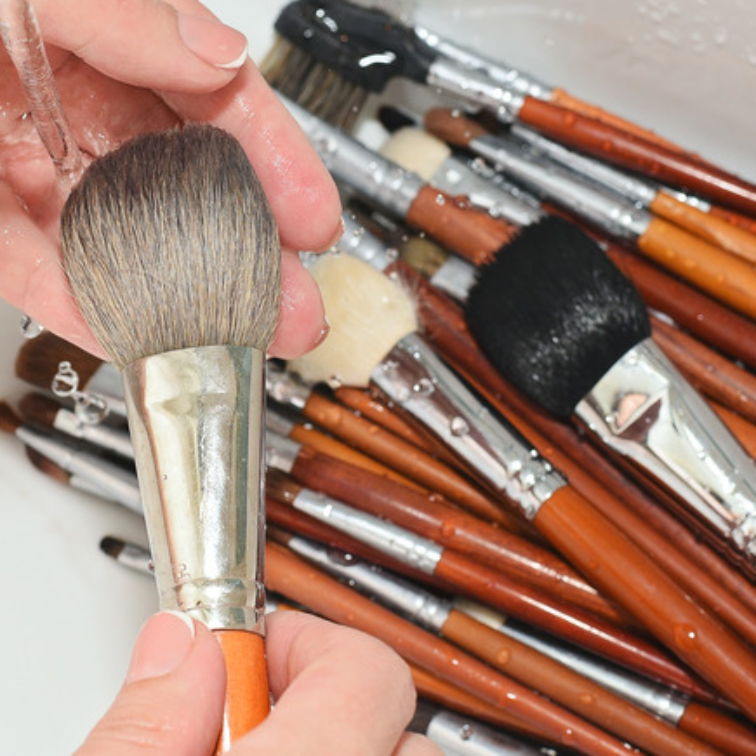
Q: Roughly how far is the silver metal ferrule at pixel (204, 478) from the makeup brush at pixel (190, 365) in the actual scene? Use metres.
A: 0.020 metres
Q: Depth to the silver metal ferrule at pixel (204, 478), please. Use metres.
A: 0.361 metres
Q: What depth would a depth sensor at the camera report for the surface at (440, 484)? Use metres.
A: 0.457 metres
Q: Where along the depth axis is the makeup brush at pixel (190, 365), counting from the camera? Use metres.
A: 0.361 metres
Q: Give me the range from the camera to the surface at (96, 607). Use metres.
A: 0.476 metres
